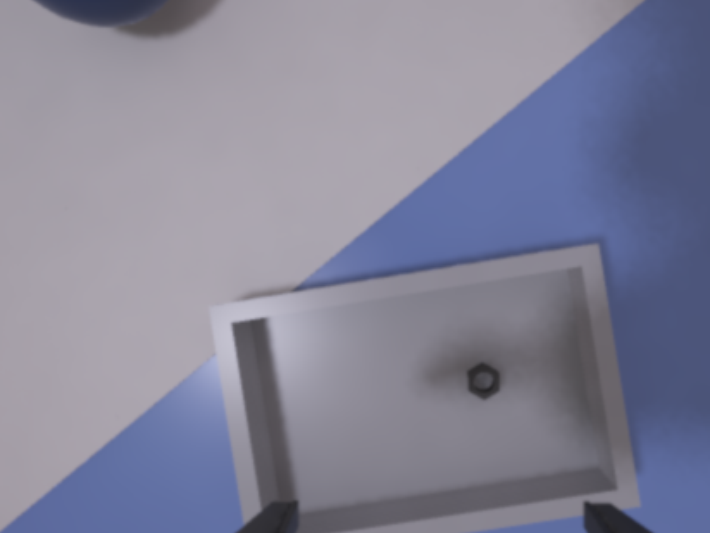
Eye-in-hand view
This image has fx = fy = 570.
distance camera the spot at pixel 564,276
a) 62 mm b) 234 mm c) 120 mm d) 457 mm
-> b
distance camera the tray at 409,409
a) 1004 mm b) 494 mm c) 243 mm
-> c
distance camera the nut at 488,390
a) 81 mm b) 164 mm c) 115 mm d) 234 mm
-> d
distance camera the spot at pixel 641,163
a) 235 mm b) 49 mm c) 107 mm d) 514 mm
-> a
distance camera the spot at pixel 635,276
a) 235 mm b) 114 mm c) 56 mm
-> a
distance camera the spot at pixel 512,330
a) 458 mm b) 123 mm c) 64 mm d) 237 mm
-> d
